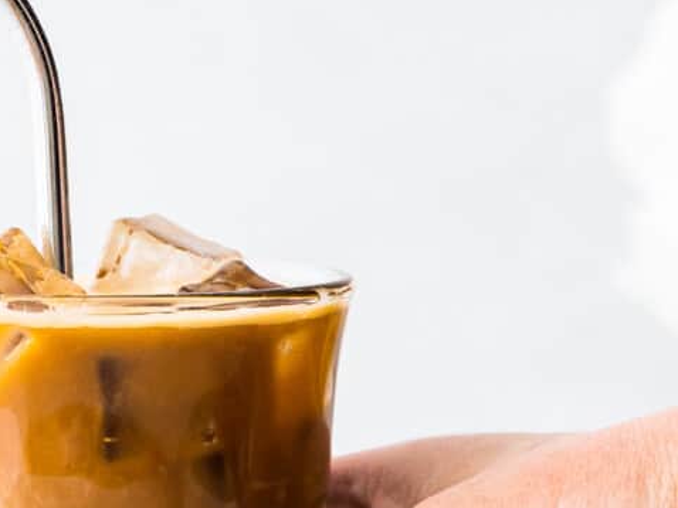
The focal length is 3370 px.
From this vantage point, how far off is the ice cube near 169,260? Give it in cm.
55.1 cm
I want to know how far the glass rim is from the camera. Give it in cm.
52.1 cm
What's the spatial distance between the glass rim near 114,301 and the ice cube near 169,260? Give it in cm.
3.2 cm
